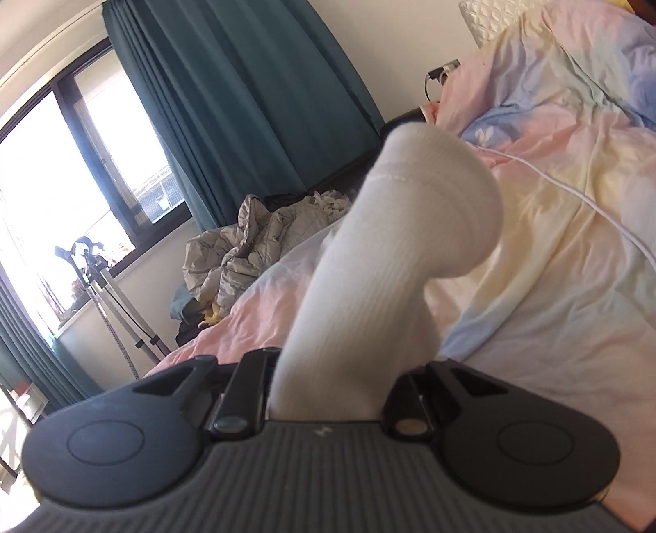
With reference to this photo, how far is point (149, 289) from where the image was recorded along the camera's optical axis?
1453mm

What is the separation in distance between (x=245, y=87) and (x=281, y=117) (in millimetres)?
265

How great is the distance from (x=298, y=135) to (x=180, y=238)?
838 mm

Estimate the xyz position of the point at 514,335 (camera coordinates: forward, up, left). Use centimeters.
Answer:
(22.5, -6.3, -17.0)

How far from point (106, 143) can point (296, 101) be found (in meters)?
1.150

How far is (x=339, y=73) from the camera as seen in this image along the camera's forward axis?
159.2 cm

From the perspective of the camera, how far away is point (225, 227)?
56.51 inches

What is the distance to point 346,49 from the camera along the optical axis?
151.8cm

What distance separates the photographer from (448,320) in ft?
0.952

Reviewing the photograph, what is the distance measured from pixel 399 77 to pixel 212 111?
0.994 m

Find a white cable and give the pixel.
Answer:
[579, 194]

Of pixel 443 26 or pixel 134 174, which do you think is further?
pixel 134 174

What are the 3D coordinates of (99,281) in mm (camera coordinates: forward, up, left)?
(1099, -81, 990)

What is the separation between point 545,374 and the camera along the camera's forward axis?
17.5cm

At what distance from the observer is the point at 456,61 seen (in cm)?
100.8

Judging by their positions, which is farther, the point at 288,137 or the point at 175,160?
the point at 288,137

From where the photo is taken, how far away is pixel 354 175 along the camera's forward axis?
1.661 metres

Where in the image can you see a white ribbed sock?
[390, 246]

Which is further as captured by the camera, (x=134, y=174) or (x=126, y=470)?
(x=134, y=174)

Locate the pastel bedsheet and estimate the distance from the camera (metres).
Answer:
(554, 185), 0.329 metres
